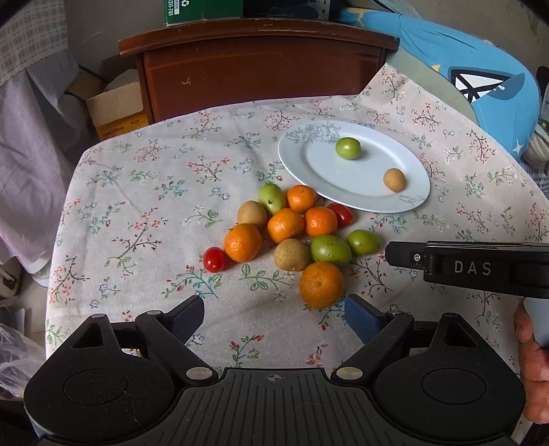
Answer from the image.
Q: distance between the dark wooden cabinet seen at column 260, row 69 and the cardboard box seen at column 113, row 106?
Roughly 30.4 centimeters
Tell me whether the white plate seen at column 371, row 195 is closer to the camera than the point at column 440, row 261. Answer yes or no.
No
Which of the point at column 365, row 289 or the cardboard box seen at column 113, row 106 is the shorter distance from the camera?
The point at column 365, row 289
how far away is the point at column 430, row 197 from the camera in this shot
Roughly 28.2 centimeters
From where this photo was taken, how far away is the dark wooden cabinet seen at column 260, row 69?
Roughly 35.0 centimeters
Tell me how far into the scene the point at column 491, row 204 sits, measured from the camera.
Roughly 28.6 centimeters
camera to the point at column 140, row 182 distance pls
Roughly 27.7 centimeters
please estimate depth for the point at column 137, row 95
Roughly 40.0 centimeters
